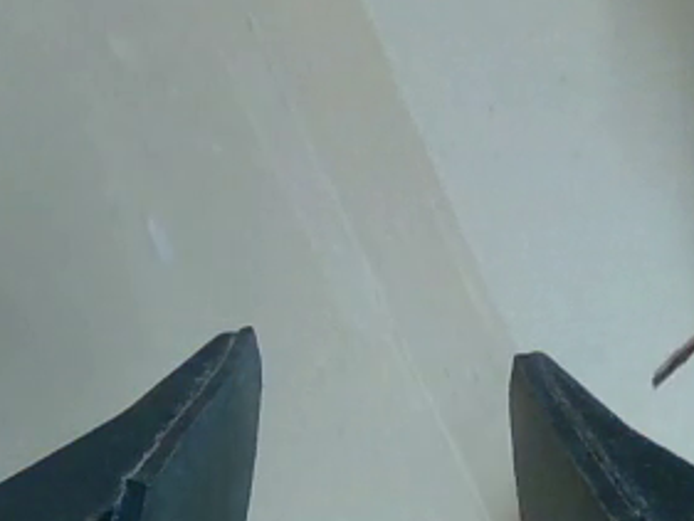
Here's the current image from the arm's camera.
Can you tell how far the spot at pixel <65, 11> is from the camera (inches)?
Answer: Depth: 9.7 inches.
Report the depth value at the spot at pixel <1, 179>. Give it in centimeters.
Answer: 22.8 centimeters, roughly.
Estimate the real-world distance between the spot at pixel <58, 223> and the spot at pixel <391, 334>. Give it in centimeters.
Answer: About 12.5 centimeters, straight-line.
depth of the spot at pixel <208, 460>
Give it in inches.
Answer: Depth: 4.4 inches.
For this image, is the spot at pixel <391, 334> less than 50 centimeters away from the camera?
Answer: yes
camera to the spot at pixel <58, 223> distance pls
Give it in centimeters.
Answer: Roughly 23.7 centimeters from the viewpoint.
